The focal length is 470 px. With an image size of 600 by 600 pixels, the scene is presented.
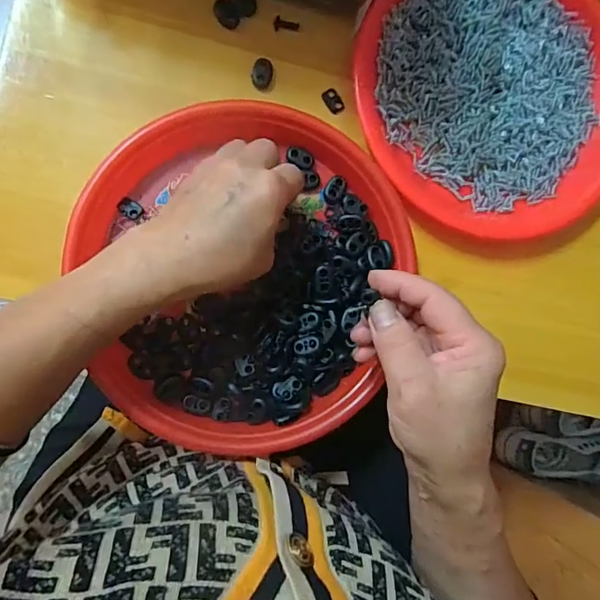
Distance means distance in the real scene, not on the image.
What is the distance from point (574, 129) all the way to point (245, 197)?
293mm

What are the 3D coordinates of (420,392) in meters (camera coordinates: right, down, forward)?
(0.060, 0.046, 0.237)

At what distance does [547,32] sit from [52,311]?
0.42 meters

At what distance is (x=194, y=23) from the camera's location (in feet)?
1.12

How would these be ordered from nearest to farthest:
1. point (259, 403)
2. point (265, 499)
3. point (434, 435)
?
point (434, 435) < point (265, 499) < point (259, 403)

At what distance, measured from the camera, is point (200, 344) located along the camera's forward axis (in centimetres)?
33.3

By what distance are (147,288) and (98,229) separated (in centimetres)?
9.6

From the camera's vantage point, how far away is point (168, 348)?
1.075 ft

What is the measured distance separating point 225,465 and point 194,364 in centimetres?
7.3

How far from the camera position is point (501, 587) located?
296 millimetres

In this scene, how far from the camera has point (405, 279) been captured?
0.26 meters

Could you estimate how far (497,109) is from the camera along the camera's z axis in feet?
1.19

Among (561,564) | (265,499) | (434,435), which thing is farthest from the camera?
(561,564)

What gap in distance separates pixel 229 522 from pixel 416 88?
0.33m

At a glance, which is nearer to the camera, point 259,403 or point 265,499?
point 265,499

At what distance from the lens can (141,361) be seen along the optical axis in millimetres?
327

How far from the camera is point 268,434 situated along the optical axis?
33.3 centimetres

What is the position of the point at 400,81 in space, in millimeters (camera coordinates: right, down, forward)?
(78, -169, 357)

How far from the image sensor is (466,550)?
0.915 feet

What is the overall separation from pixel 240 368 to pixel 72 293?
5.01 inches

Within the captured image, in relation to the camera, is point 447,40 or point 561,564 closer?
point 447,40

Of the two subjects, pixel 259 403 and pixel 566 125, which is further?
pixel 566 125

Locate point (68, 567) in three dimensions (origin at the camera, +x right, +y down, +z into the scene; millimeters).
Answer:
(-99, 114, 200)
